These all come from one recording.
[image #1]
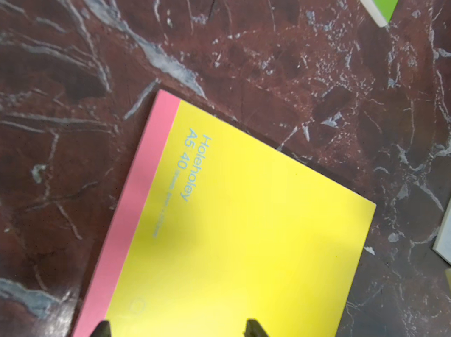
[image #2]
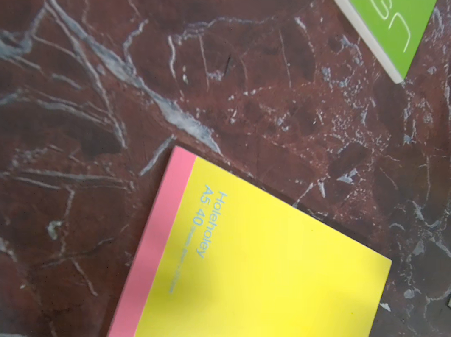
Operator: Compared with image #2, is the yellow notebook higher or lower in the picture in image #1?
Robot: Higher.
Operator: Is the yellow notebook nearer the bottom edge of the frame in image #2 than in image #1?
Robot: Yes.
